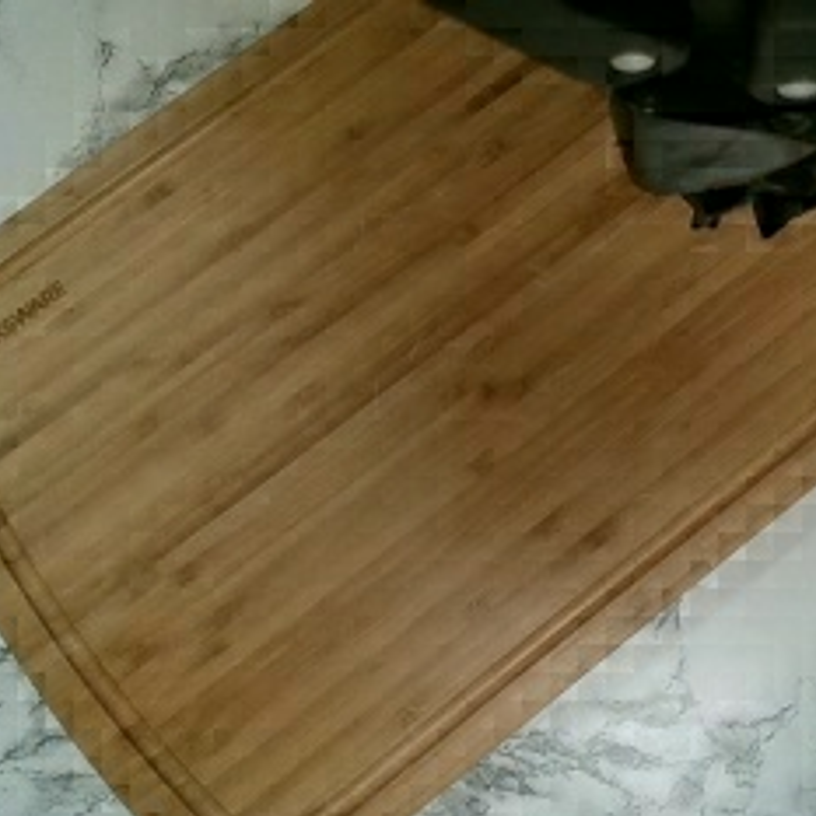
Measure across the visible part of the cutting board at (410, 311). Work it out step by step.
True span: about 29.1 cm
Opposite edges: (217, 70), (652, 614)
Span in pixels = sqrt((652 - 217)^2 + (614 - 70)^2) = 697 px
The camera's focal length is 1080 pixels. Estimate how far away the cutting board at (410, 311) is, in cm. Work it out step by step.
Distance from the camera = focal length * true span / span in pixels = 1080 * 29.1 / 697 = 45.1 cm
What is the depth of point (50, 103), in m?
0.475
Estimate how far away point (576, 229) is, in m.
0.442
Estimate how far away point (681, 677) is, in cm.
41.8
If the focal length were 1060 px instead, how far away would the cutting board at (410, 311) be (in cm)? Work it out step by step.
Distance from the camera = focal length * true span / span in pixels = 1060 * 29.1 / 697 = 44.3 cm
